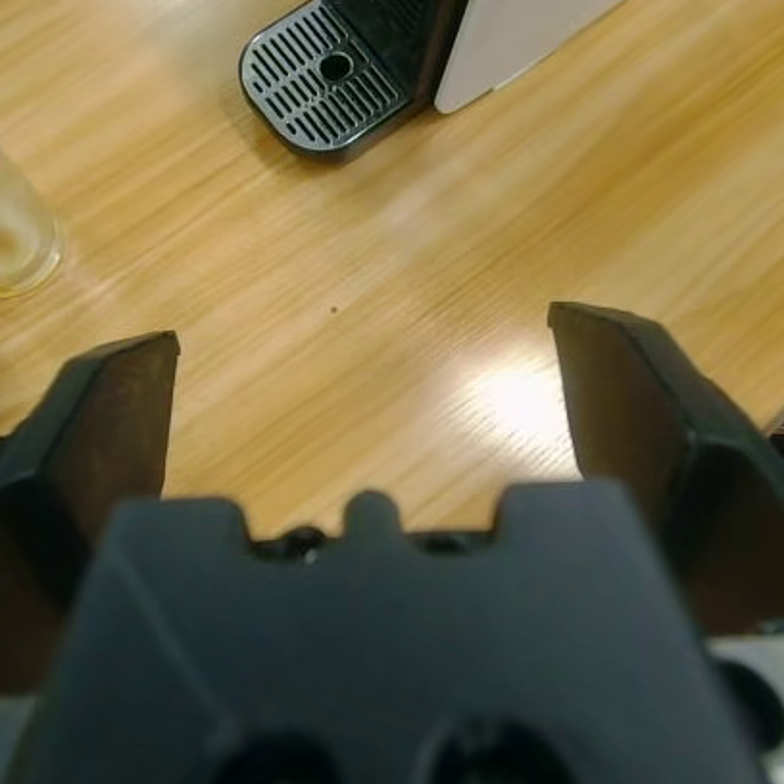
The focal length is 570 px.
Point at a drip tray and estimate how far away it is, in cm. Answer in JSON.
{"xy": [318, 85], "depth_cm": 32.6}
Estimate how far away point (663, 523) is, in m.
0.08
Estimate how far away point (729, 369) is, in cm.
34.7
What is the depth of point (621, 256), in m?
0.35
